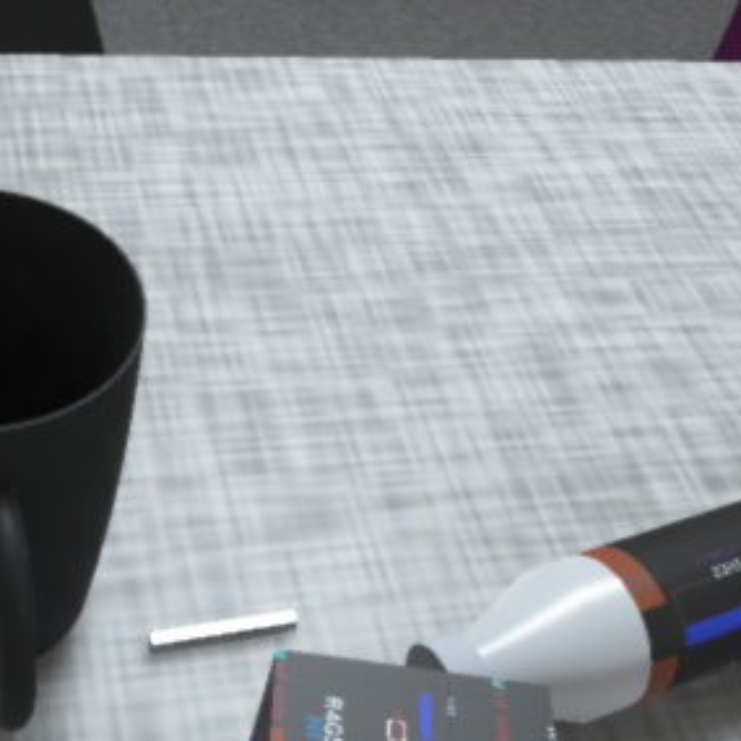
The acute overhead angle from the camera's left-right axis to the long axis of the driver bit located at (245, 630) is 20 deg.
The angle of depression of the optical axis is 43 deg.
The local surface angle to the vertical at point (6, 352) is 4 deg.
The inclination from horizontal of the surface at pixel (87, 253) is 89 deg.
